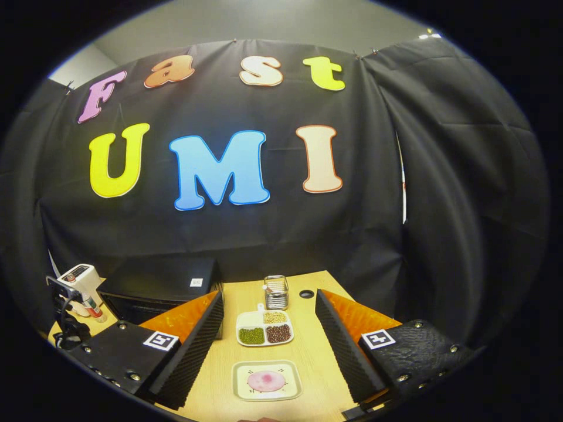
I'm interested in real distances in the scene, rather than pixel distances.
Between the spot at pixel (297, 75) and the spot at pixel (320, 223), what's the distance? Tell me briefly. roughly 75.4 centimeters
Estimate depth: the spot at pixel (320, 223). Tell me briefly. It's roughly 73.7 centimeters from the lens.
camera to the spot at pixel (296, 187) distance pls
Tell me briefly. About 69.3 centimeters from the camera.
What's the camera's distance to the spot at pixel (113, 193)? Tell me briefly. Roughly 49.7 centimeters.
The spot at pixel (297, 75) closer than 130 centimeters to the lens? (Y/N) Y
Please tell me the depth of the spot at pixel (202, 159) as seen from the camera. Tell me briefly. That's 59.1 centimeters.
